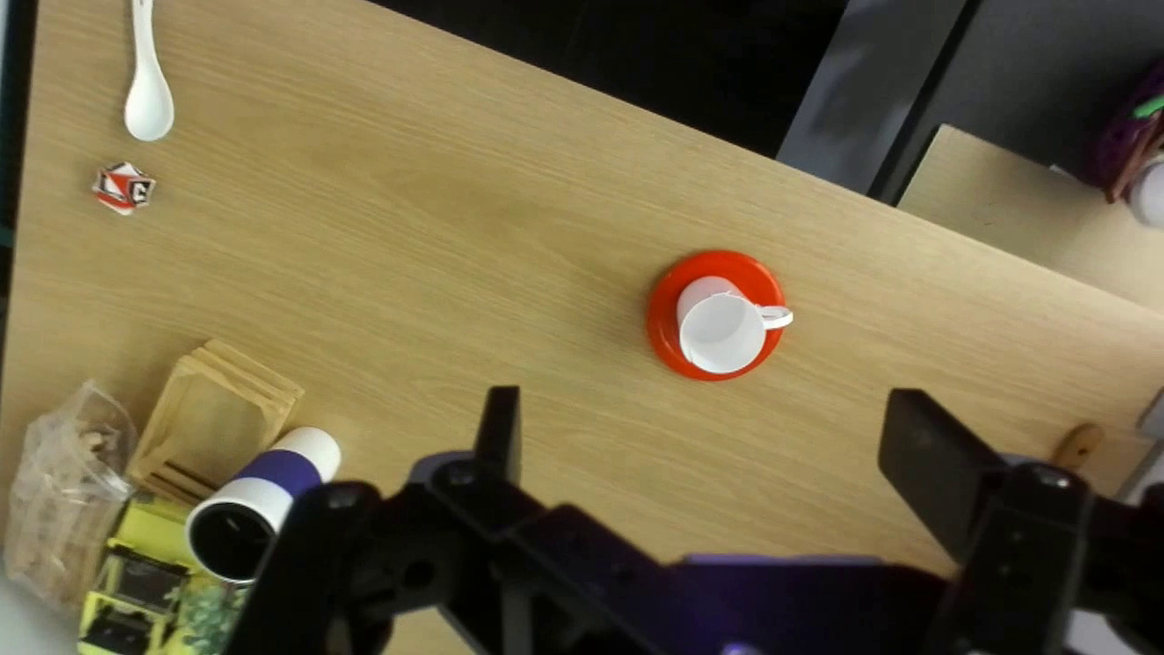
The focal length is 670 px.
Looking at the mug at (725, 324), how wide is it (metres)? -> 0.083 metres
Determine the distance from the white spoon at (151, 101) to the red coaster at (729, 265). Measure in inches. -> 22.1 inches
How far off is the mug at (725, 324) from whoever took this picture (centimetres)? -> 58.7 centimetres
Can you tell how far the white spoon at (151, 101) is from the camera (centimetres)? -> 61.8 centimetres
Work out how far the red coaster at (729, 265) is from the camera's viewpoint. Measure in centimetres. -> 64.4 centimetres
